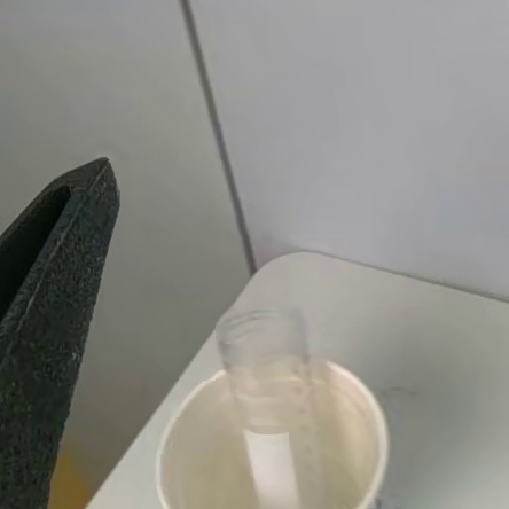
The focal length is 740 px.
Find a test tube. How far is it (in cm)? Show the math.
Location: (278, 410)
Edges: (243, 436), (316, 421)
Apparent size = sqrt((316 - 243)**2 + (436 - 421)**2) = 75 px
Real size ~ 2.8 cm
Distance = focal length * real size / apparent size = 740 * 2.8 / 75 = 27.6 cm
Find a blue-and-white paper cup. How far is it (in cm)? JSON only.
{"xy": [206, 488], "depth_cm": 27.1}
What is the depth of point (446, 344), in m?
0.412
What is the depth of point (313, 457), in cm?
27.9
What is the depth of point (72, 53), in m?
0.450
